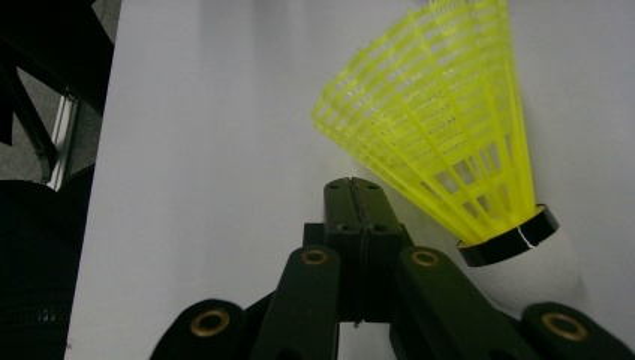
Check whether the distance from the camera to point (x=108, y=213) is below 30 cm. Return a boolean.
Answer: True
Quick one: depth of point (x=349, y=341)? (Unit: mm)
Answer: 102 mm.
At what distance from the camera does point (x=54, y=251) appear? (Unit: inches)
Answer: 7.7 in.
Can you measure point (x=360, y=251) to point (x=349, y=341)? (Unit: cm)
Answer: 4.3 cm.
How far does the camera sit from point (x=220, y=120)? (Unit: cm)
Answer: 15.3 cm.
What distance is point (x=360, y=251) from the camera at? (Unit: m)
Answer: 0.075 m.
